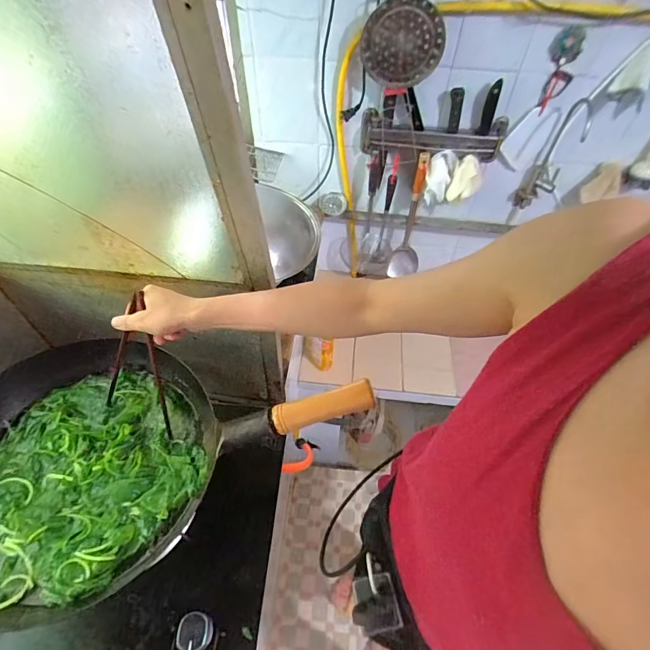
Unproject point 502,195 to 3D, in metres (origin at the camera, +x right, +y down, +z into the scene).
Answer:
(0.504, -0.369, 1.127)

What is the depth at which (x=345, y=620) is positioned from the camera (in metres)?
1.049

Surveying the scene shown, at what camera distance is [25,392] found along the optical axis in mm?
550

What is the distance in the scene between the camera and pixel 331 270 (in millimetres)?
1335

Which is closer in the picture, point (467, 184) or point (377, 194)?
point (467, 184)

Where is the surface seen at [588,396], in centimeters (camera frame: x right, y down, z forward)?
(13.7, 3.7, 20.7)

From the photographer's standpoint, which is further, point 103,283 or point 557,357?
point 103,283

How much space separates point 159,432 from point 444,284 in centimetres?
42.6

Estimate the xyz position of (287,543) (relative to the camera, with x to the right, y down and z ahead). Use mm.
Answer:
(-109, 640, 1162)

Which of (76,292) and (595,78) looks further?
(595,78)

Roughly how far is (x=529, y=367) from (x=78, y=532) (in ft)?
1.671

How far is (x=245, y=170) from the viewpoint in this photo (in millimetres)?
386

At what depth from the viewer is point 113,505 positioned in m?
0.479

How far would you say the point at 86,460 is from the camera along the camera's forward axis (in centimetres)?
50.7

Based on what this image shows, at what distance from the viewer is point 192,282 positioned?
1.841ft

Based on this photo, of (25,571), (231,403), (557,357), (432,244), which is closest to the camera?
(557,357)

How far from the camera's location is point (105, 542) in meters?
0.454

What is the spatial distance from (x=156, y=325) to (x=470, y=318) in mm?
344

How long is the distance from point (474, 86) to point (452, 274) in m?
0.773

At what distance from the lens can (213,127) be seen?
0.348m

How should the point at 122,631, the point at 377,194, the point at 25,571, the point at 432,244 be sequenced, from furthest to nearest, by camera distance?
the point at 432,244 → the point at 377,194 → the point at 122,631 → the point at 25,571

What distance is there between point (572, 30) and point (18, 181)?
988mm

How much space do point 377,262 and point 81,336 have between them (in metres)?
0.842
